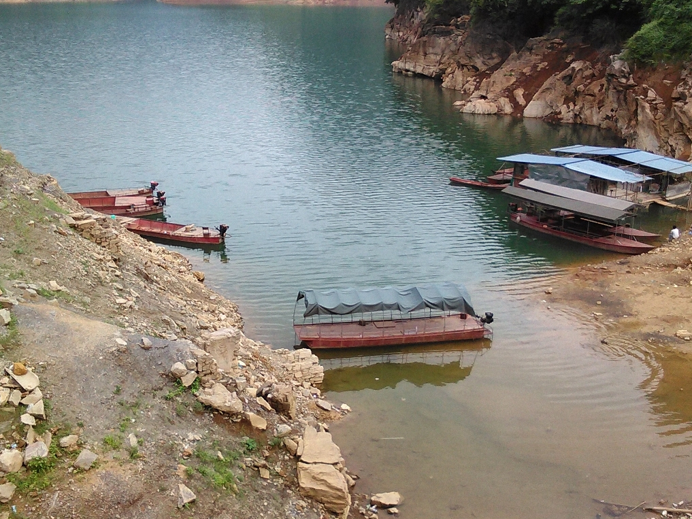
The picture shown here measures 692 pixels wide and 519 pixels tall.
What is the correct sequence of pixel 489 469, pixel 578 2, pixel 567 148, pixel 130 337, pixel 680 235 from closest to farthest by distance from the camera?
pixel 130 337, pixel 489 469, pixel 680 235, pixel 567 148, pixel 578 2

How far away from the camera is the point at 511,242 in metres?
42.9

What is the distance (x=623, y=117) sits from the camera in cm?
6306

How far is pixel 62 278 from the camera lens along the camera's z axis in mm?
21991

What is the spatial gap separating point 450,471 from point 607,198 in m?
26.4

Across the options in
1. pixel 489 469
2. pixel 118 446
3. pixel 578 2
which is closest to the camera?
pixel 118 446

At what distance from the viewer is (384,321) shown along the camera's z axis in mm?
30826

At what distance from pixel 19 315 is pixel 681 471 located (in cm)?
2064

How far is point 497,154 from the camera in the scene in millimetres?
61640

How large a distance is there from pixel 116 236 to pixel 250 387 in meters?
12.1

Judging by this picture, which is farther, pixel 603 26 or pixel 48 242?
pixel 603 26

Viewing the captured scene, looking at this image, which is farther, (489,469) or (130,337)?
(489,469)

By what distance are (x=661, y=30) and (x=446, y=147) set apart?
65.5ft

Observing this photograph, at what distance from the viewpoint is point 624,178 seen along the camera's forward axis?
43.1m

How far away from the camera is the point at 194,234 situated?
133 feet

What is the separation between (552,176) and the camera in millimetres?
46066

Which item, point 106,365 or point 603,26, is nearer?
point 106,365

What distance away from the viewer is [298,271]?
37.0 meters

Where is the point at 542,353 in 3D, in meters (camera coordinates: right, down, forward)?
(8.26, 3.95, 29.54)

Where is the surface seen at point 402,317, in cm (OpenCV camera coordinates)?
(254, 262, 3141)

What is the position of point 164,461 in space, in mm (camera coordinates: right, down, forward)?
(-4067, 4517, 15180)

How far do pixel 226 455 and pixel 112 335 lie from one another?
15.2 feet

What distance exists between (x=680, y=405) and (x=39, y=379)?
22087 millimetres
